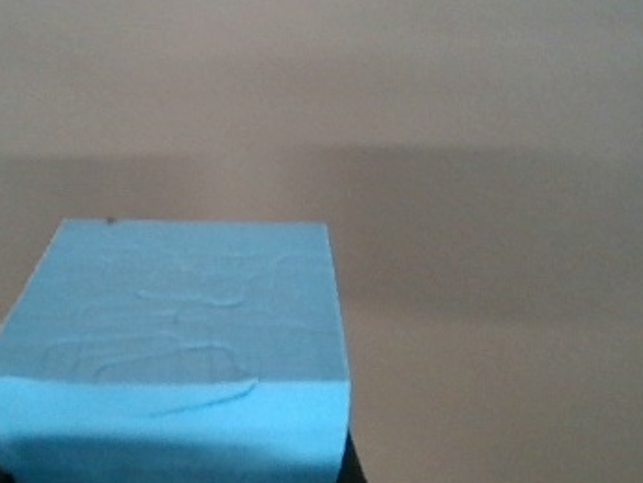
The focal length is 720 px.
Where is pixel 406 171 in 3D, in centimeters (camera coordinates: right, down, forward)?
(2.8, -2.4, 25.3)

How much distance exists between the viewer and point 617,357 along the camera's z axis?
0.937 ft

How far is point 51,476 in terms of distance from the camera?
125 mm

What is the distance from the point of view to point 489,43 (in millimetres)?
237

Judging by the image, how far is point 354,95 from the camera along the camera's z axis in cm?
24.1

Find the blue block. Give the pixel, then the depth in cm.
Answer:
(160, 422), 12.1 cm

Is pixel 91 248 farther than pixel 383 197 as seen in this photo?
No

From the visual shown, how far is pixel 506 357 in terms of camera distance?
0.936 ft

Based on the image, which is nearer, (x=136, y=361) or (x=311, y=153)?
(x=136, y=361)

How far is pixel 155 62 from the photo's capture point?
0.232 metres

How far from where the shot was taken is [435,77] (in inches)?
9.45

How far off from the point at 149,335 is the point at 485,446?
20.9cm

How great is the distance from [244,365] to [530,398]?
0.649ft

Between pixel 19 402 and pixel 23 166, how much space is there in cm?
14.9

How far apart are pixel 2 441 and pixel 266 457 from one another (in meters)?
0.046

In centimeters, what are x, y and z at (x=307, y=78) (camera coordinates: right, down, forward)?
(-0.5, -5.4, 23.8)

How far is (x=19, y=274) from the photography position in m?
0.262

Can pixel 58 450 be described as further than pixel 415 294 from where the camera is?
No
